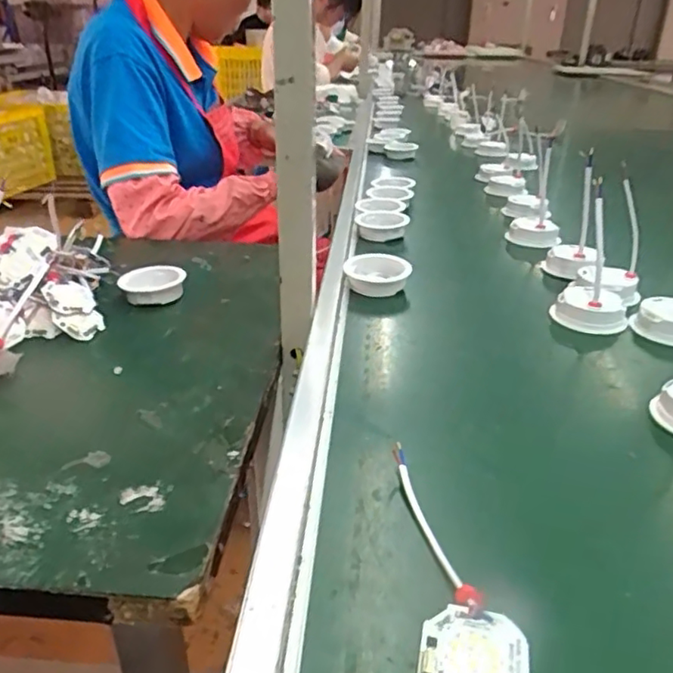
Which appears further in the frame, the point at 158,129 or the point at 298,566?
the point at 158,129

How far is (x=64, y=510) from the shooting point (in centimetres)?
39.4

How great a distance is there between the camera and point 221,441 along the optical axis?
459 millimetres

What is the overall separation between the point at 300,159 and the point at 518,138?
1149mm

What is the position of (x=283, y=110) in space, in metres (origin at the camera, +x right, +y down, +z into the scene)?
(-0.043, -0.186, 0.498)

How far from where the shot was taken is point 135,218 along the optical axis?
0.89 metres

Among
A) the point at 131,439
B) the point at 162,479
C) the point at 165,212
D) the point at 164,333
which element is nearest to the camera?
the point at 162,479

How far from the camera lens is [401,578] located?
32.1 centimetres

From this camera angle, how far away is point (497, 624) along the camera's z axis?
285mm

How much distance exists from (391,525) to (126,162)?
72.8cm

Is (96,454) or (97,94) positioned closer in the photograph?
(96,454)

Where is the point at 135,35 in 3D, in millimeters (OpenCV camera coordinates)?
(-299, -447, 901)

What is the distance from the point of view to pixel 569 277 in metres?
0.68

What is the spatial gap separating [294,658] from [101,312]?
45.6 cm

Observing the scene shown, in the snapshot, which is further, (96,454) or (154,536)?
(96,454)

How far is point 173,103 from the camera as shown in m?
0.95

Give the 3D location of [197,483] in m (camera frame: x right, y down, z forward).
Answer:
(-0.095, 0.101, 0.416)

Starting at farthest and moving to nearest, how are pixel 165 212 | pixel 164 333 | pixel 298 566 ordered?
pixel 165 212, pixel 164 333, pixel 298 566

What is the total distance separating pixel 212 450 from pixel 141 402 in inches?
3.93

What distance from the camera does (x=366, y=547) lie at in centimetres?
34.1

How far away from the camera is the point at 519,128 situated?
1.46 m

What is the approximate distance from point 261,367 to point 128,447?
147mm

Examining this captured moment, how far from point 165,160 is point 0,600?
2.286ft
